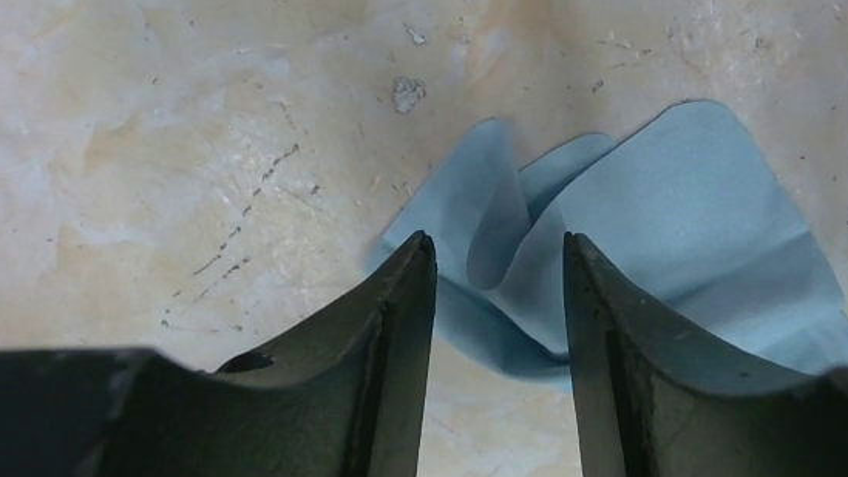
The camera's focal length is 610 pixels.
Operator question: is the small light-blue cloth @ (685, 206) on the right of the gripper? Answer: Yep.
